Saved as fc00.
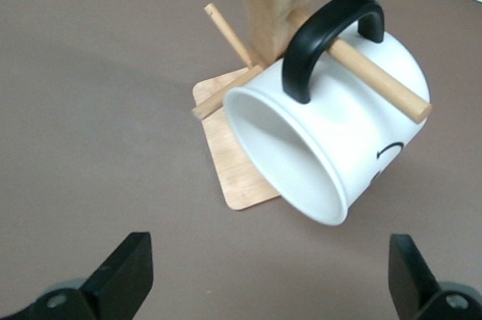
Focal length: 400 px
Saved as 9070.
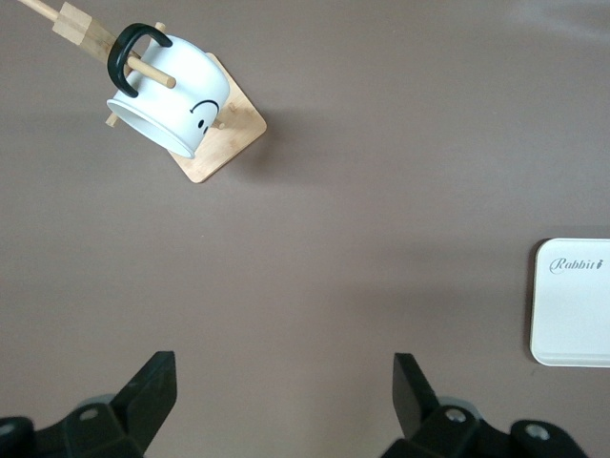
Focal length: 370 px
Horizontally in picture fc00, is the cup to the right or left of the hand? right
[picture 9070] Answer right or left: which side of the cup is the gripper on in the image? right
